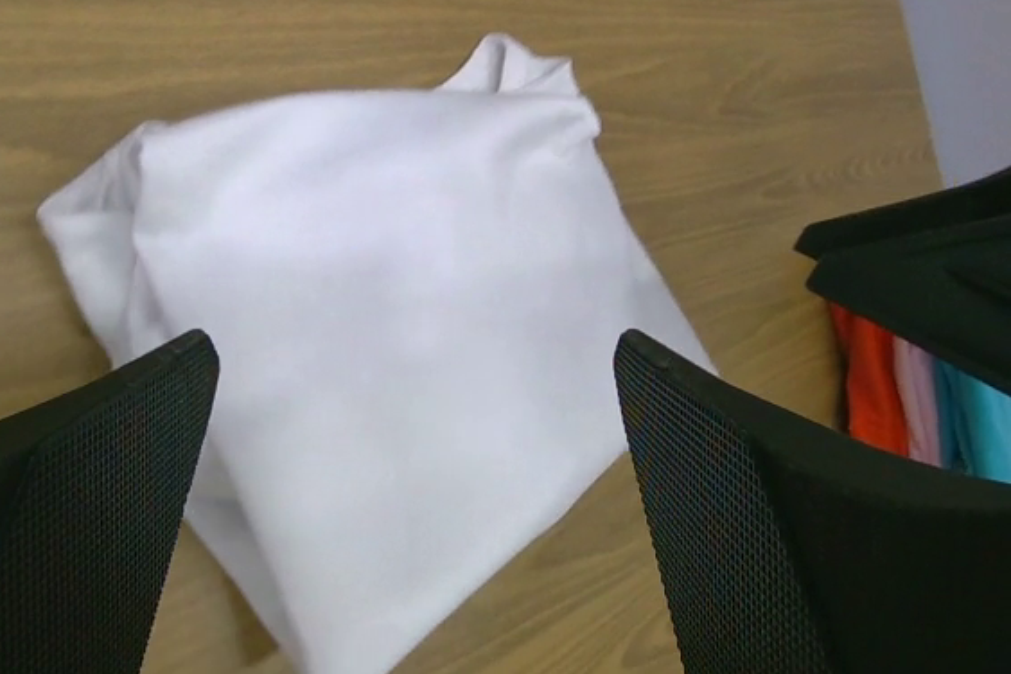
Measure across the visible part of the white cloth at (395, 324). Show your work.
Physical span ~ 18.8 cm
Endpoints: (280, 100), (512, 552)
Span in pixels = sqrt((512 - 280)**2 + (552 - 100)**2) = 508 px
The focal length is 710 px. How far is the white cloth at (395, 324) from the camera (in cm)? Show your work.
Depth = focal length * physical span / span in pixels = 710 * 18.8 / 508 = 26.3 cm
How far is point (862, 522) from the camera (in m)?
0.062
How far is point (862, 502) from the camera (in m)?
0.062
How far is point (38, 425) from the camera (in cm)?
9.4
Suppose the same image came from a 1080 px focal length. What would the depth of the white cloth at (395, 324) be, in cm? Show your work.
Depth = focal length * physical span / span in pixels = 1080 * 18.8 / 508 = 40.0 cm
